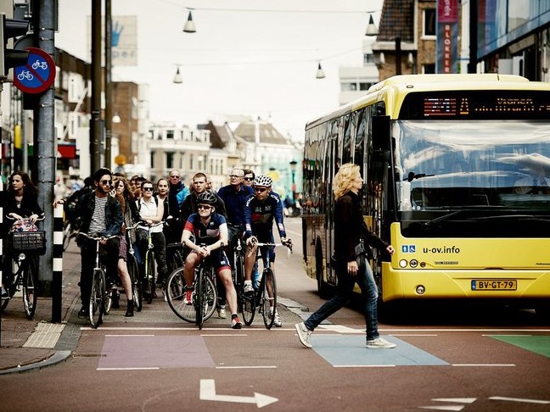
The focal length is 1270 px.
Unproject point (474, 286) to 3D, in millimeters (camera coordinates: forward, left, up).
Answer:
(14857, -2346, -951)

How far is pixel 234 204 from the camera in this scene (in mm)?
17733

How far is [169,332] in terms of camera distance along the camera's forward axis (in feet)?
46.8

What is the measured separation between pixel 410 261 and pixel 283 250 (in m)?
27.4

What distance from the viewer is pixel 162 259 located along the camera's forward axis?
1989 cm

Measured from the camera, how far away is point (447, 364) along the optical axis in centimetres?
1114

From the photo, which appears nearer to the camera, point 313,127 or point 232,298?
point 232,298

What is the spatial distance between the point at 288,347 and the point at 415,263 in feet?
8.98

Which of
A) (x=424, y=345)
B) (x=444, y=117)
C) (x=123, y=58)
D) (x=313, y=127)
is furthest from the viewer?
(x=123, y=58)

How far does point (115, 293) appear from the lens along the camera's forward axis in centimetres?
1703

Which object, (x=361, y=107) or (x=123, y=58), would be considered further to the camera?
(x=123, y=58)

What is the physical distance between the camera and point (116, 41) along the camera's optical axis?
189ft

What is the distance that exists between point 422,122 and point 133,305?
450cm

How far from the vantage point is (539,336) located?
13.7 metres

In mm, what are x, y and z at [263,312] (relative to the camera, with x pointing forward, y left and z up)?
(14859, 135, -1251)

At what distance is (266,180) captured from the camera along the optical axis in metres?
15.8

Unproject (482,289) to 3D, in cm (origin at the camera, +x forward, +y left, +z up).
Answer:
(1487, -244, -98)

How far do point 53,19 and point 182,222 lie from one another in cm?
346

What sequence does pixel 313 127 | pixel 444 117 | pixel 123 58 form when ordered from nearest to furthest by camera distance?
pixel 444 117
pixel 313 127
pixel 123 58

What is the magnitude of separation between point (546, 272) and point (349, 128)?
159 inches

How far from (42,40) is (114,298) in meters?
3.83

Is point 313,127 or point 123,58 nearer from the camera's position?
point 313,127

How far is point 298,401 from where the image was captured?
8.92m
